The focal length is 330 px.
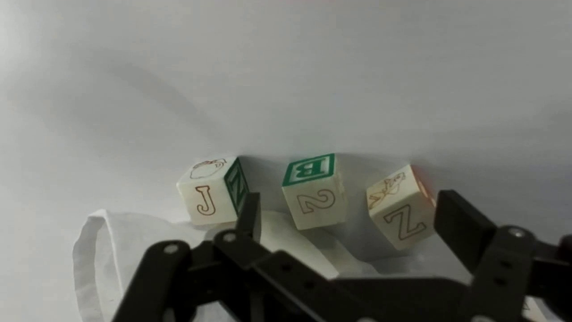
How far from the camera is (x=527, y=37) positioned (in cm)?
15.7

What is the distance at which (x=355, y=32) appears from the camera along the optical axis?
16.6cm

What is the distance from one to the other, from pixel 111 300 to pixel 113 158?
92 mm

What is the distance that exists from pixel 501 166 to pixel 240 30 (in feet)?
0.54

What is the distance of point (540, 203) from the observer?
194 millimetres

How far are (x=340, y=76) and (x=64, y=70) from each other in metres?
0.17

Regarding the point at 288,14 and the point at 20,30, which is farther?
the point at 20,30

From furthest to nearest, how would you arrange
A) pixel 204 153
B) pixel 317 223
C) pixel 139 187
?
pixel 139 187 → pixel 204 153 → pixel 317 223

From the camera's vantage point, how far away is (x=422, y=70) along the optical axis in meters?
0.17

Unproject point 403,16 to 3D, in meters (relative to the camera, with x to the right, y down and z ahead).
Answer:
(0.057, -0.071, 0.160)

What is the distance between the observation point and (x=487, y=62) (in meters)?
0.16

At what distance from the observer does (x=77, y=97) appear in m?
0.21

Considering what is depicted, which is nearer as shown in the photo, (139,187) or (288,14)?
(288,14)

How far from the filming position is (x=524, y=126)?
17.5cm

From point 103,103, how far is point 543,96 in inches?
9.80

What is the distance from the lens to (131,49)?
0.19m

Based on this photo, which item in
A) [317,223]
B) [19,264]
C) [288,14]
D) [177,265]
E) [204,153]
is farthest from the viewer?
[19,264]

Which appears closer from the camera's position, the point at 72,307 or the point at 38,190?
the point at 38,190

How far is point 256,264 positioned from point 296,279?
13 millimetres

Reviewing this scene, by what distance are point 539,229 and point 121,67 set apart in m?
0.27

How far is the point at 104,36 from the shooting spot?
0.610 ft

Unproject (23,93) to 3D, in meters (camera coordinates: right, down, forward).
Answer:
(-0.171, -0.045, 0.212)

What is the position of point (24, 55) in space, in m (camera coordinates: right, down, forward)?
(-0.160, -0.065, 0.199)
